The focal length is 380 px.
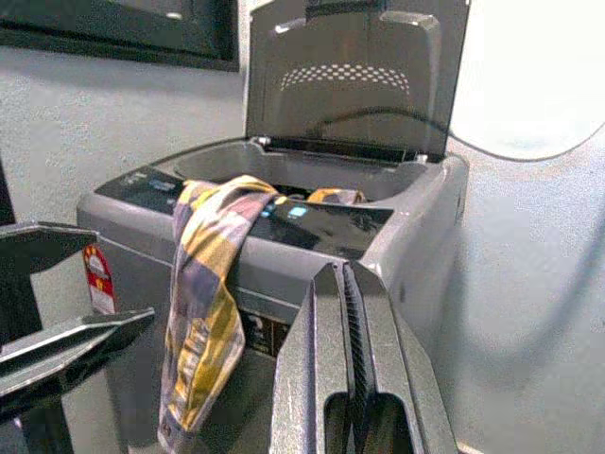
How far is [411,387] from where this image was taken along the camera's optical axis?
0.07 metres

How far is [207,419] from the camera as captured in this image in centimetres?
45.3

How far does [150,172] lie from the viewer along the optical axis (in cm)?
56.9

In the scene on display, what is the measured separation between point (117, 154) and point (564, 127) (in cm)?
83.6

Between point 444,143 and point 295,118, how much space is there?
0.957 feet

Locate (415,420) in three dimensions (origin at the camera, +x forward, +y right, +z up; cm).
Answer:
(6.2, 1.9, -3.3)

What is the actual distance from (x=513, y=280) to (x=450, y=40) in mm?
473

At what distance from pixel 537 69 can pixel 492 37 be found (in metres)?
0.10

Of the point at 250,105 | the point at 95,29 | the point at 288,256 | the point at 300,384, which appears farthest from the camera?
the point at 250,105

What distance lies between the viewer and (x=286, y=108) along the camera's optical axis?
766mm

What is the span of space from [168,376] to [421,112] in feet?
1.77

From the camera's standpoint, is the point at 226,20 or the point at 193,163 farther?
the point at 226,20

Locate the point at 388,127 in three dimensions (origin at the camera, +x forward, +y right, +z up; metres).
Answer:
(0.666, 0.149, 0.164)

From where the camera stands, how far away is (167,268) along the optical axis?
1.465ft

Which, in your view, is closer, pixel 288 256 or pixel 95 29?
pixel 288 256

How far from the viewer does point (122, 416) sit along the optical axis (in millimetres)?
569

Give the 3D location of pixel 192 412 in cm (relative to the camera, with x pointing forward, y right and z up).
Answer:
(39.2, -11.4, -19.8)

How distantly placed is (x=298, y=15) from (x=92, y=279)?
0.57 meters

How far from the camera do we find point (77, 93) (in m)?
0.66

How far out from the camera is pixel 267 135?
0.80 m

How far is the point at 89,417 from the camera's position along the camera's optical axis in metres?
0.74

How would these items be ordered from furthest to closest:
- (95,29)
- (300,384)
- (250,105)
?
(250,105) → (95,29) → (300,384)

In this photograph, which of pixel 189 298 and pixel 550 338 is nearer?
pixel 189 298
